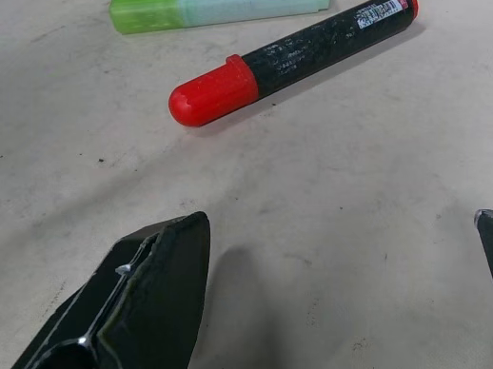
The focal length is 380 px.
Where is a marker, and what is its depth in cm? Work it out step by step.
Position in the image: (252, 76)
Opposite edges: (285, 37), (303, 77)
Span in the image = √((303 − 285)² + (77 − 37)²) = 44 px
Physical span ≈ 1.7 cm
Depth = focal length × physical span ÷ span in the image = 380 × 1.7 ÷ 44 = 14.7 cm
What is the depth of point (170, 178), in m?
0.124
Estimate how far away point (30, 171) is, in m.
0.127
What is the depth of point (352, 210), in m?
0.116
